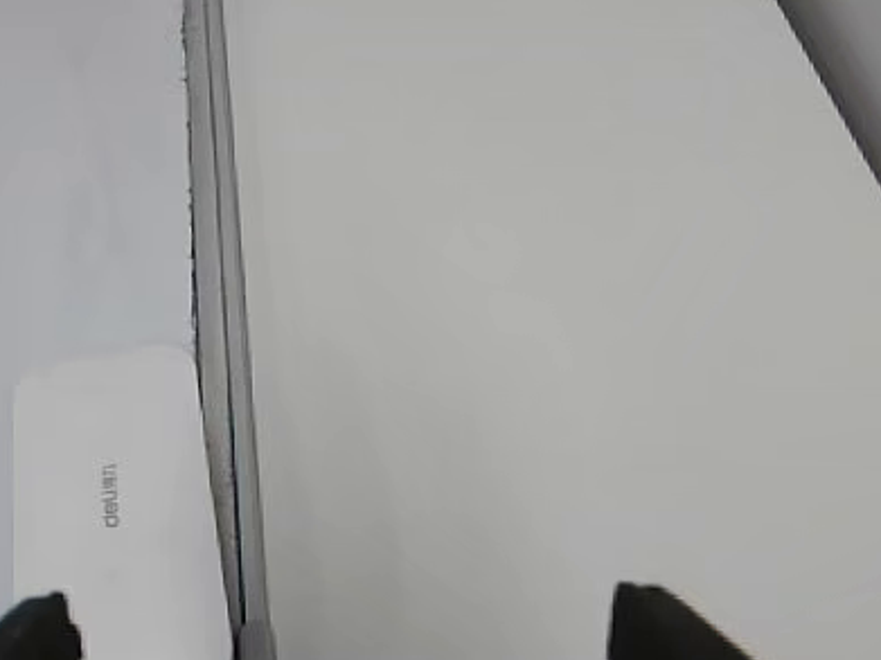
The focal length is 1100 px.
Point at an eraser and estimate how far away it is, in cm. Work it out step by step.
Position in the image: (122, 532)
Opposite edges: (13, 553), (214, 527)
Size in pixels = sqrt((214 - 13)^2 + (553 - 527)^2) = 203 px
Actual size ≈ 6.2 cm
Depth = focal length * actual size / size in pixels = 1100 * 6.2 / 203 = 33.6 cm
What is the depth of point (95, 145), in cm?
47.2
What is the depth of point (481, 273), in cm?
44.3
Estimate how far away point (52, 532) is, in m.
0.345
